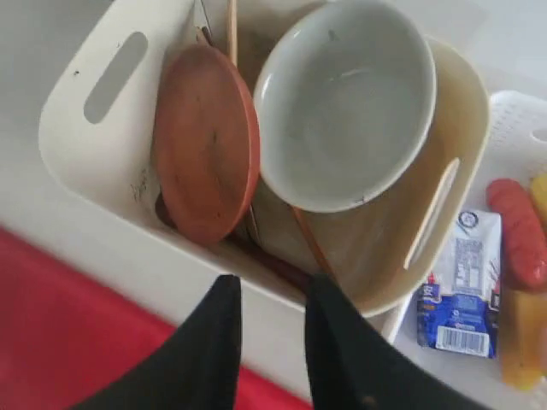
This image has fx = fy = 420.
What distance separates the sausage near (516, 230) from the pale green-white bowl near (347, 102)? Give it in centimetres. 16.0 cm
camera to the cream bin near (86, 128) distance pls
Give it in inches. 11.3 in
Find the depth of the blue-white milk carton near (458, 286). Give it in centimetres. 28.8 cm
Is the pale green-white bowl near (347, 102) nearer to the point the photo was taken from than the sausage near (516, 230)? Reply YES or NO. YES
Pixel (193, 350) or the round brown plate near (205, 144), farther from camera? the round brown plate near (205, 144)
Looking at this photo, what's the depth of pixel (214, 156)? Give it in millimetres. 284 mm
